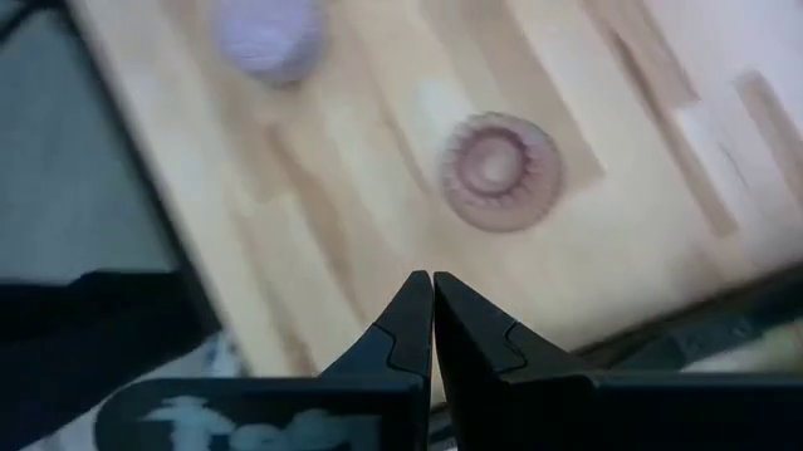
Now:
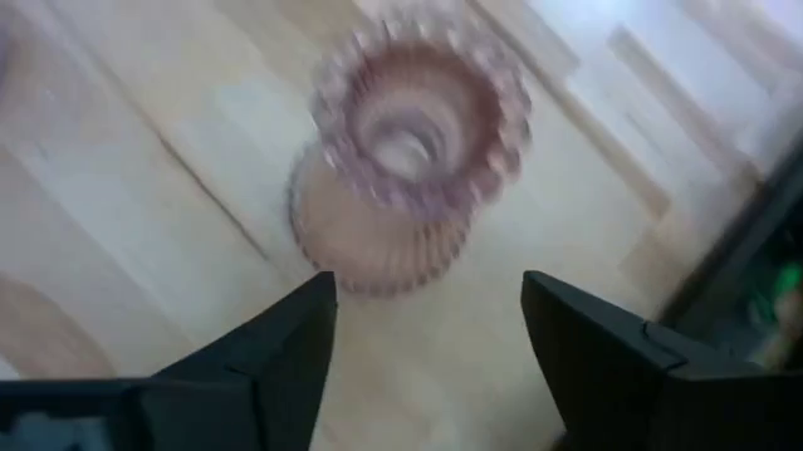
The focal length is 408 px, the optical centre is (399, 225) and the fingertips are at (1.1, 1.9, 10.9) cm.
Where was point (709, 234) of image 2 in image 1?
[761, 263]
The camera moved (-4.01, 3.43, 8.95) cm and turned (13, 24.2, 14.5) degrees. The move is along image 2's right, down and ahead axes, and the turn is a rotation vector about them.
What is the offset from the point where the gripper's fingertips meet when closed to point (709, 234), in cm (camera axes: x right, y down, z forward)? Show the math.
Same point in image 1: (761, 263)
Lens distortion: small
Corrected for the turn = (761, 263) rotated by (-13, -24.2, -14.5) degrees = (541, 285)
Disparity in x = 541 - 709 = -168 px
Pixels from centre = 541 - 399 = 142 px
Depth = (focal length * move right - pixels from centre * move ahead) / disparity = (408 * (-4.01) - 142 * 8.95) / (-168) = (-1636.08 - 1270.9) / (-168) = -2906.98 / (-168) = 17.3 cm
Right of the camera ≈ 13.3 cm
Down from the camera ≈ 0.4 cm
From the fingertips = (right, down, depth) - fingertips = (13.3, 0.4, 17.3) - (1.1, 1.9, 10.9) = (12.2, -1.5, 6.4) cm
If I closed now, would that point be between the fingertips? no
